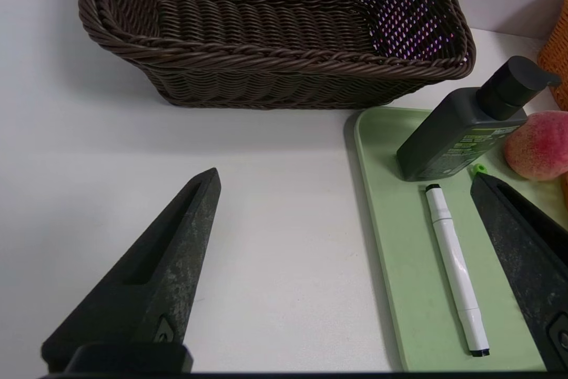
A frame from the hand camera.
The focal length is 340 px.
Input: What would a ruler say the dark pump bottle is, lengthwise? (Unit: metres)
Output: ~0.138 m
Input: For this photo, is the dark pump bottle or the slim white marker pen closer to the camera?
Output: the dark pump bottle
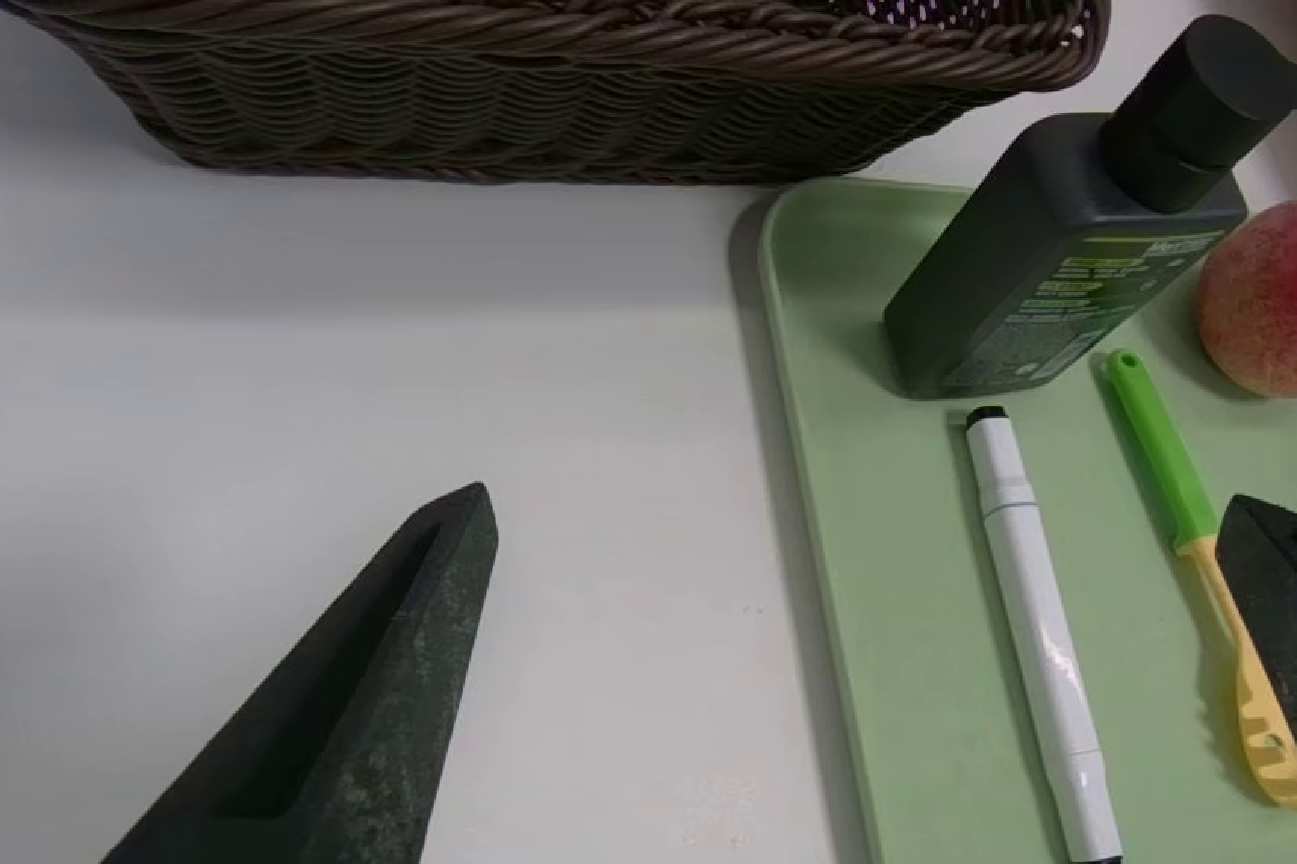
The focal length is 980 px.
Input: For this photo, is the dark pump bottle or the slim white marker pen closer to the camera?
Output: the dark pump bottle
